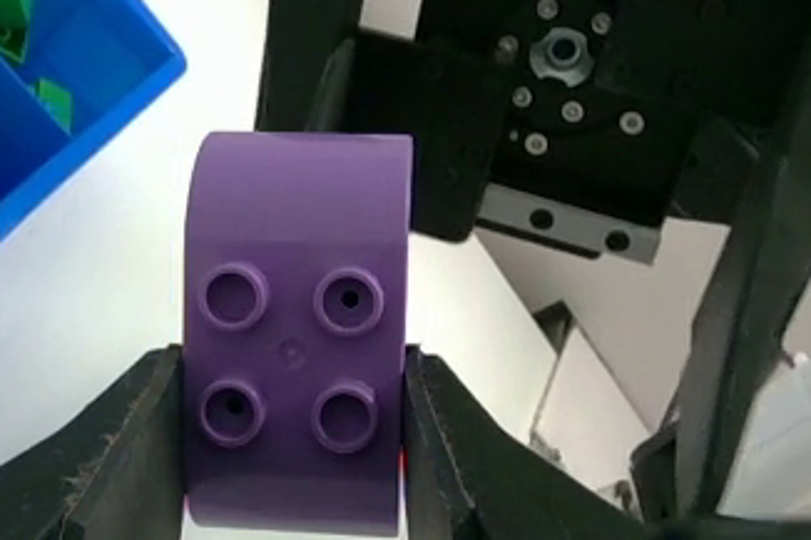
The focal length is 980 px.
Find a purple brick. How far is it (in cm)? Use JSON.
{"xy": [297, 220], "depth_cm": 13.8}
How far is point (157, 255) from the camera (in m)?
0.554
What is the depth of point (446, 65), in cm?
23.2
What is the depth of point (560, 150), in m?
0.248
